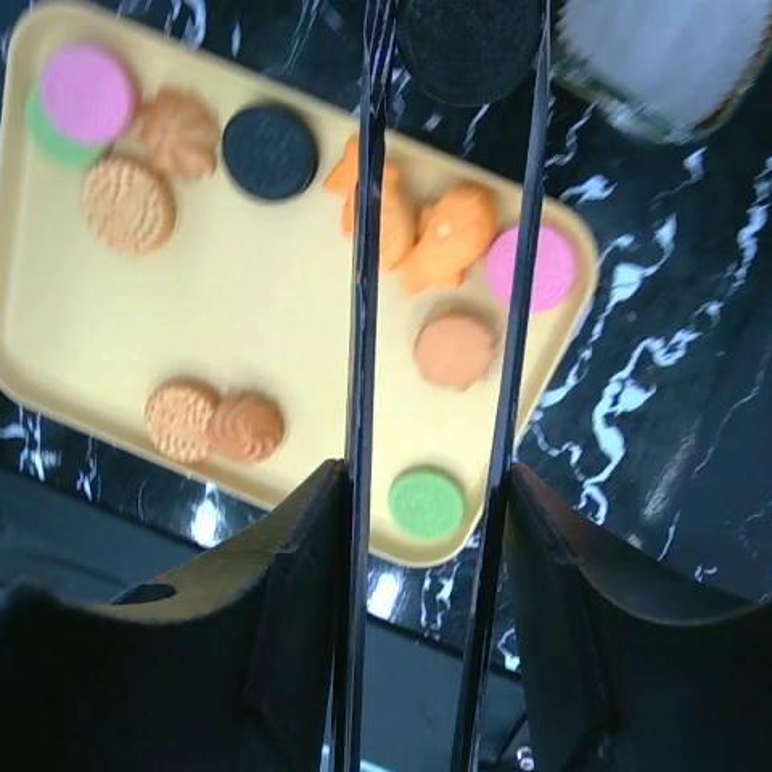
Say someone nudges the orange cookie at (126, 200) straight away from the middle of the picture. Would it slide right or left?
left
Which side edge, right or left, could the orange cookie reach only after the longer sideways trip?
right
